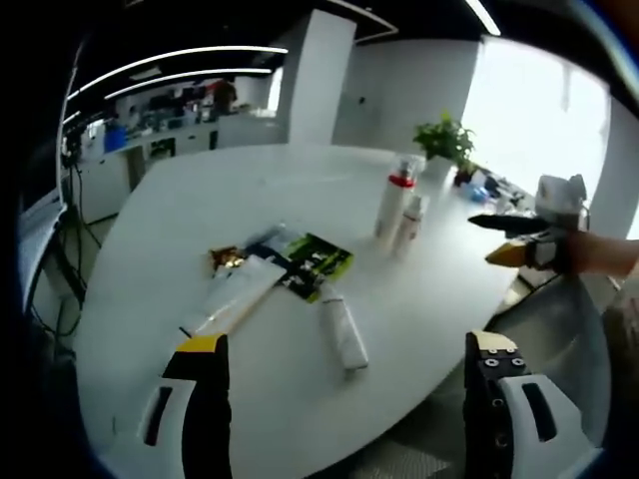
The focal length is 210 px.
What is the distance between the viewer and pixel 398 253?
35.6 cm

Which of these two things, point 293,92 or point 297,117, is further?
point 297,117

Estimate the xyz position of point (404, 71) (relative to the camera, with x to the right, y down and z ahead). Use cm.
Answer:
(89.3, -240.2, 207.0)

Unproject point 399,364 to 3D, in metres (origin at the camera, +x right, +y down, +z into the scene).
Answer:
(0.066, 0.131, 0.201)

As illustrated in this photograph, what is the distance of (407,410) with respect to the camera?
15.6cm

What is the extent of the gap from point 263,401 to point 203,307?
11.4cm

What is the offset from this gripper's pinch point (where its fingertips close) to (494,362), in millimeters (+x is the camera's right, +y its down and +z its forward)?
(73, 3, -59)

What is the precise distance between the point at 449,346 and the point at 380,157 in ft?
3.751

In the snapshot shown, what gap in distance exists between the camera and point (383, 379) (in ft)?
0.607

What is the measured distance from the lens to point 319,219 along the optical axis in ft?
1.408

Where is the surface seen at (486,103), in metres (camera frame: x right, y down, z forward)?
(1.642, -1.596, 1.524)

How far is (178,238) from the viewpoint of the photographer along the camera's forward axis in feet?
0.985

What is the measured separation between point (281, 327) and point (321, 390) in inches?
3.32

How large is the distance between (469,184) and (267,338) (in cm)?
101.5

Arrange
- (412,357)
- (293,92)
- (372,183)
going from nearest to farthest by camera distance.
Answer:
(412,357), (372,183), (293,92)

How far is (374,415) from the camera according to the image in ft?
0.495

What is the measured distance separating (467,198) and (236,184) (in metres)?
0.942

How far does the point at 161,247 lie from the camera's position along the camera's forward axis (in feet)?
0.884

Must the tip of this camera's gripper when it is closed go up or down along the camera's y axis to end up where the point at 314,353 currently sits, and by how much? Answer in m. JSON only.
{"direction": "down", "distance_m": 0.062}

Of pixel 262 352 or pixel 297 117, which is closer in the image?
pixel 262 352

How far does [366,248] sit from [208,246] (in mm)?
273

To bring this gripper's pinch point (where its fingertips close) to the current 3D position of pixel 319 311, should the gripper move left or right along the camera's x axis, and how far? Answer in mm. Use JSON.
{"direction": "left", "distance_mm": 23}

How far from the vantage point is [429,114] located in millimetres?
2119

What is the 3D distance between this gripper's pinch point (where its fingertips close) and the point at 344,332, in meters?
0.085

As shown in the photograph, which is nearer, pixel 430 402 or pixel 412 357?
pixel 430 402

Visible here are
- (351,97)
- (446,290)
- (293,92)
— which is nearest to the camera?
(446,290)

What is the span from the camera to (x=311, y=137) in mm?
2642
